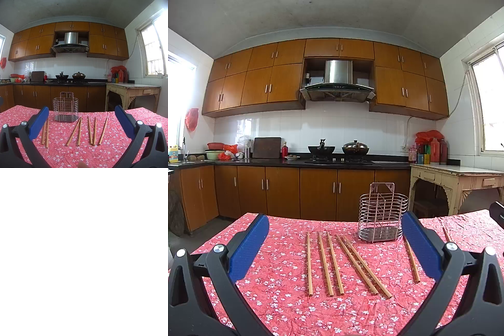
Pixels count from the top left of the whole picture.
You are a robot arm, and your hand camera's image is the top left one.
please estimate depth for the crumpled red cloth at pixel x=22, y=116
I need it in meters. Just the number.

0.37

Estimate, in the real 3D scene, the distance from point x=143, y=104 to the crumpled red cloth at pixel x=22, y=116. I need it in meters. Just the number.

1.92

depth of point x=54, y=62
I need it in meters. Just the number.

2.00

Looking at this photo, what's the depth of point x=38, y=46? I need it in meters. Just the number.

1.59

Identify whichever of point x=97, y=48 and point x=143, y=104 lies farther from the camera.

point x=97, y=48

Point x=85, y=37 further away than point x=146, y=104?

Yes

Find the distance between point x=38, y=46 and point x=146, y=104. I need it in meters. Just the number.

2.78

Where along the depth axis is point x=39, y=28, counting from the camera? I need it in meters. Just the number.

1.54

